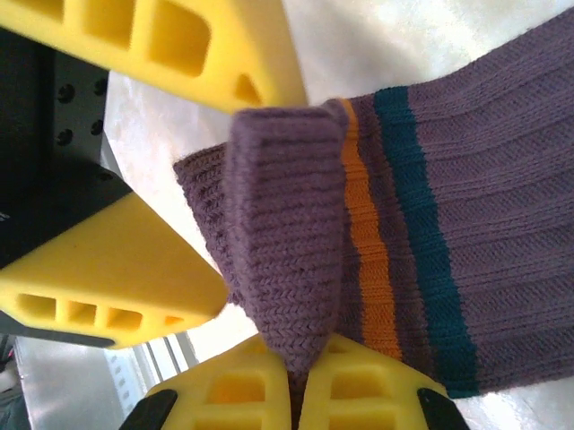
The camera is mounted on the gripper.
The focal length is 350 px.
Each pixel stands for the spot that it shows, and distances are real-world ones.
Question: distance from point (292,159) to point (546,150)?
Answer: 7.3 centimeters.

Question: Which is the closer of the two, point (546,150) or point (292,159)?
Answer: Point (292,159).

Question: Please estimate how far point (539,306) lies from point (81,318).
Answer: 13.1 centimeters.

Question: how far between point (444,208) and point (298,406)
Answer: 7.3 centimeters.

